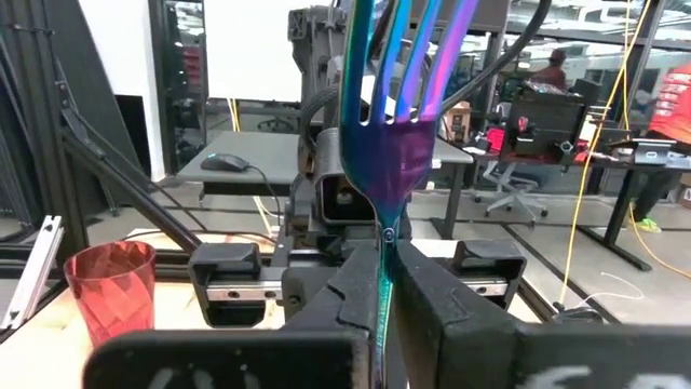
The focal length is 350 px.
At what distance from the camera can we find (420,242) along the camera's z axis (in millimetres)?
749

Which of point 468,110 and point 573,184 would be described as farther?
point 573,184

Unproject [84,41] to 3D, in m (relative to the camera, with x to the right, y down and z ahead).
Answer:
(-1.881, -1.074, 2.443)

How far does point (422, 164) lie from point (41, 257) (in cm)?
59.8

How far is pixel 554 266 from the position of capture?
8.208ft

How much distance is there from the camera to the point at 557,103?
200.0 cm

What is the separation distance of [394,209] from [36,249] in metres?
0.597

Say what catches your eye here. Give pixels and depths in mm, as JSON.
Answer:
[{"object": "fork", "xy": [394, 151], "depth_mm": 98}]

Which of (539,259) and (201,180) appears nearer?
(201,180)

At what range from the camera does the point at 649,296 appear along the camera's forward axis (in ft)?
7.337

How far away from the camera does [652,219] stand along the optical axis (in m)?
3.543

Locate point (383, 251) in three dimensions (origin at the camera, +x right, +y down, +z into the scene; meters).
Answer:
(0.009, 0.016, 0.097)

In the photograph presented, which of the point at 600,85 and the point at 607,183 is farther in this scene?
the point at 607,183

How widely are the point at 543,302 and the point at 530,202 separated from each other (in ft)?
10.806

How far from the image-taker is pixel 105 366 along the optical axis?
35mm

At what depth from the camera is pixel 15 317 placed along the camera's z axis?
44.6cm

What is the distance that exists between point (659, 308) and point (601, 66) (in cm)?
244.9

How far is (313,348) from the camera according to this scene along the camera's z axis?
0.034 m
